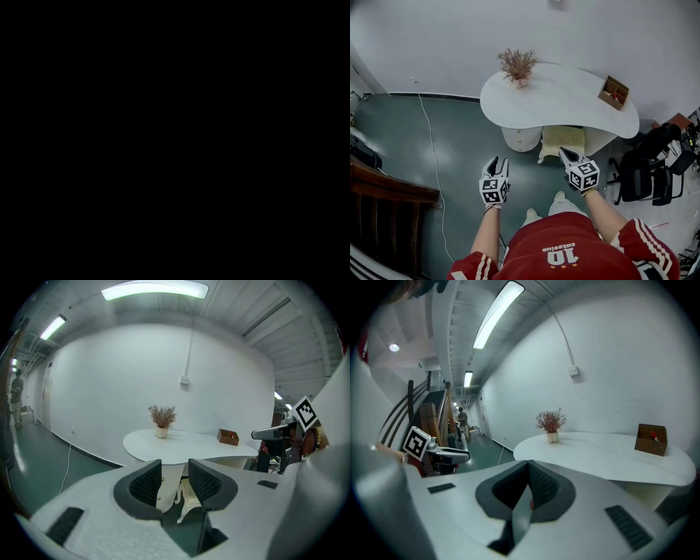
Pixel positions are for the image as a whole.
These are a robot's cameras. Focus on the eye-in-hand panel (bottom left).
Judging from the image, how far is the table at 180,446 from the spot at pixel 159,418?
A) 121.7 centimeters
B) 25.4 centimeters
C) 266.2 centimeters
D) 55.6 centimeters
B)
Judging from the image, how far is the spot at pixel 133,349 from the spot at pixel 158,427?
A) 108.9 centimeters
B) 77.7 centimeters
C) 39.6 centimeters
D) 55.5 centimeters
A)
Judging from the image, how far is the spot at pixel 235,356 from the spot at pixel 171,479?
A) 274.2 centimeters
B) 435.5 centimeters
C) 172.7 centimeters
C)
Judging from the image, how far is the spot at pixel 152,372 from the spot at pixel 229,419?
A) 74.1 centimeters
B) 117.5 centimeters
B)
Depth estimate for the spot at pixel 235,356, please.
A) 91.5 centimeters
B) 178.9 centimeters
A)
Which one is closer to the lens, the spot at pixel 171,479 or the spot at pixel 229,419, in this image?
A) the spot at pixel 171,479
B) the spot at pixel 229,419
A)
